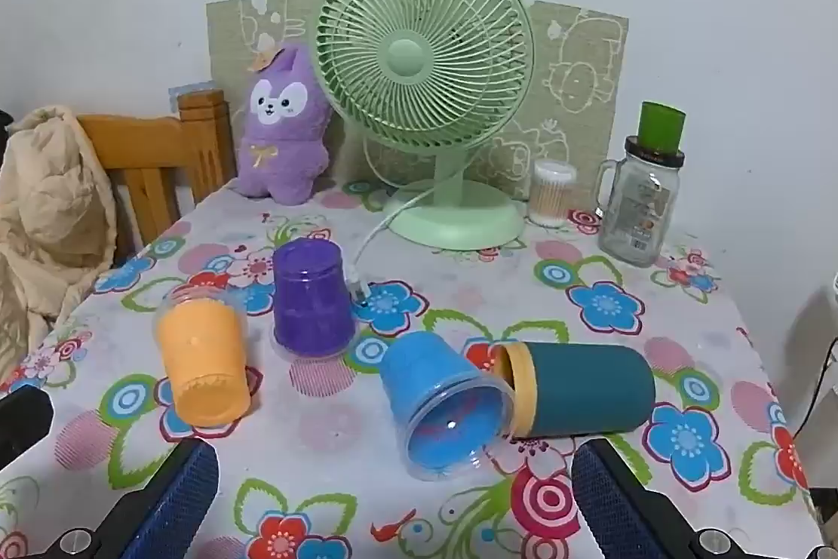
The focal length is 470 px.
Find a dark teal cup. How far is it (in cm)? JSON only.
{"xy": [579, 391], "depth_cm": 28.2}
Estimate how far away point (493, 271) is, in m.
0.482
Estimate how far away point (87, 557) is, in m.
0.061
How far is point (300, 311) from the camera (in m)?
0.345
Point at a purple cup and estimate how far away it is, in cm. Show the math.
Location: (311, 299)
Edge pixels: (313, 238), (315, 357)
Span in the image = sqrt((315 - 313)^2 + (357 - 238)^2) = 119 px
Real span: about 9.3 cm
Distance from the camera = focal length * real span / span in the image = 470 * 9.3 / 119 = 36.7 cm
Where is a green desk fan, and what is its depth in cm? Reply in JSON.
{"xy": [425, 93], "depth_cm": 38.7}
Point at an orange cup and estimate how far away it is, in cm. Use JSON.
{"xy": [206, 365], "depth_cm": 28.9}
